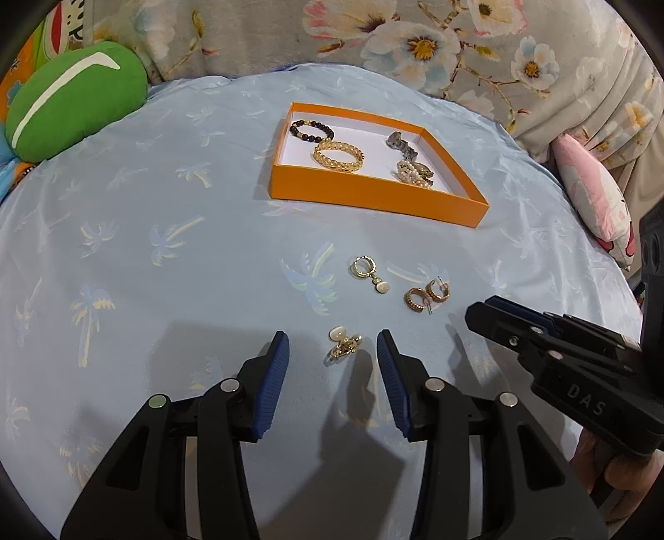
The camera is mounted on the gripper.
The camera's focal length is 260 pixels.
[request] So how far away from us is the pale blue palm-print cloth at [166, 249] in this picture?
[reply] 149 mm.
[request] Compute the depth of the white pearl-like bead at [343, 344] in camera coordinates.
[reply] 133 mm.
[request] Tell me whether the surface at [250, 75] is closer to the camera than the surface at [299, 138].
[reply] No.
[request] How far back from the lens is the surface at [474, 119]?
[reply] 511 mm.
